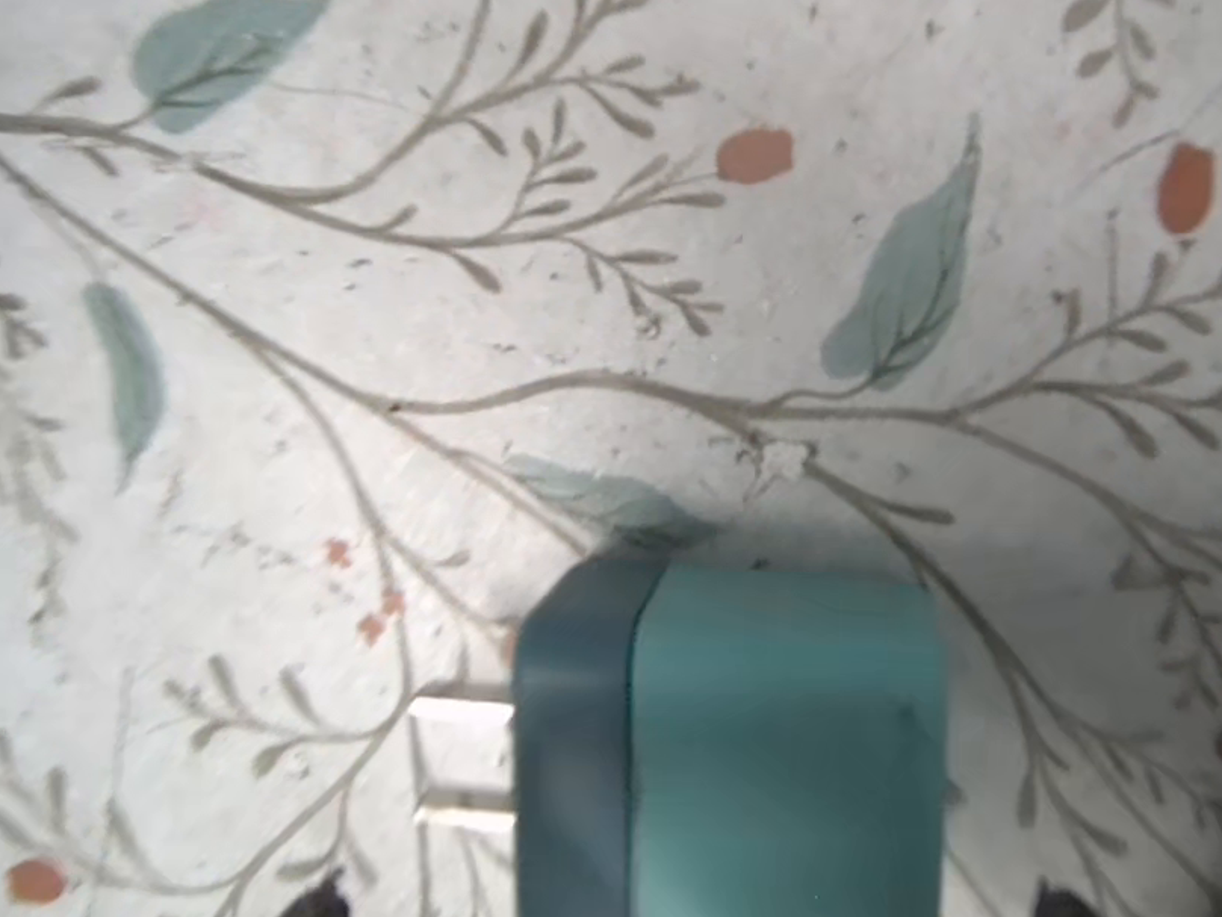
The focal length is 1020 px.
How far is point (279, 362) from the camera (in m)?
0.138
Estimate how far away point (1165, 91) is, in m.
0.115
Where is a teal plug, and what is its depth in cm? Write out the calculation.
Pixel: (728, 708)
Edge pixels: (512, 777), (942, 795)
Span in the image = √((942 − 512)² + (795 − 777)²) = 430 px
Actual span ≈ 4.5 cm
Depth = focal length × actual span / span in the image = 1020 × 4.5 / 430 = 10.7 cm
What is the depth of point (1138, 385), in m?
0.119
